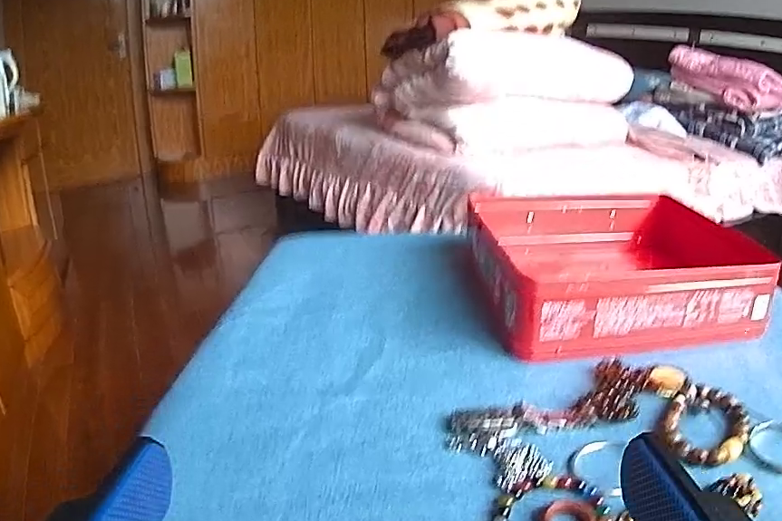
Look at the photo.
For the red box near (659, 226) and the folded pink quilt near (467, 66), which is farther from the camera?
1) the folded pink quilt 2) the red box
1
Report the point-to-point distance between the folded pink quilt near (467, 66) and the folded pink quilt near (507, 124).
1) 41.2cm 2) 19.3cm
2
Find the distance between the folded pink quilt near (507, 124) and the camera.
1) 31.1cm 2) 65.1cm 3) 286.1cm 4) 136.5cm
4
